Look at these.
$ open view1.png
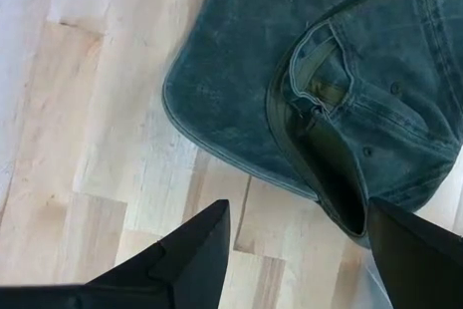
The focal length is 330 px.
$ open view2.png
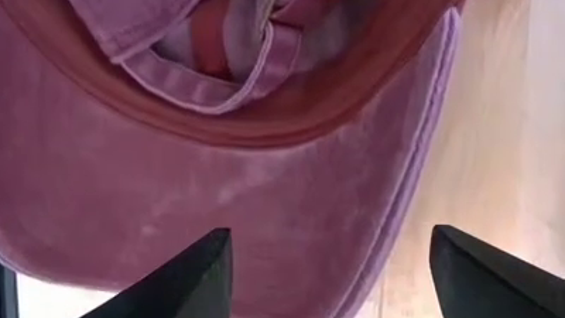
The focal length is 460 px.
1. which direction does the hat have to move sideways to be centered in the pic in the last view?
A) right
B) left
A
